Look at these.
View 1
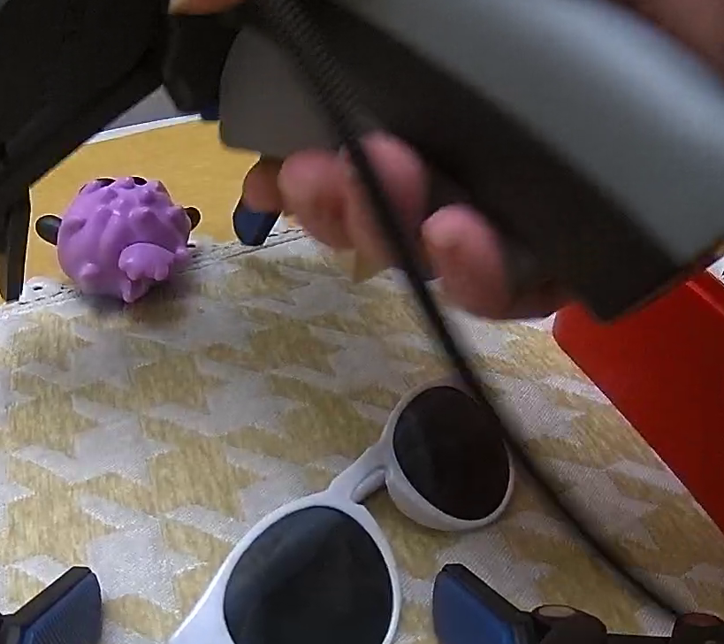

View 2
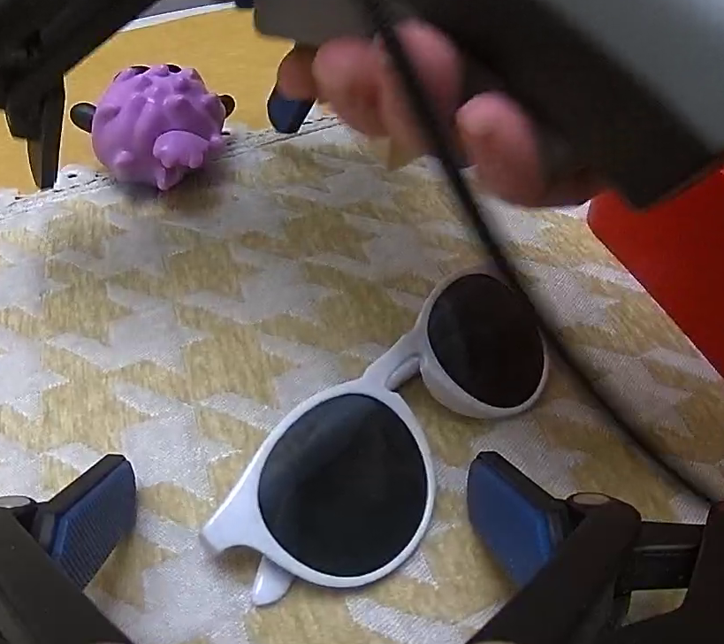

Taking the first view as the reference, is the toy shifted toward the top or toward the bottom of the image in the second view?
toward the top
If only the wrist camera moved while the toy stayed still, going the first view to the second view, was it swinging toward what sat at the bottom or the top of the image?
the bottom
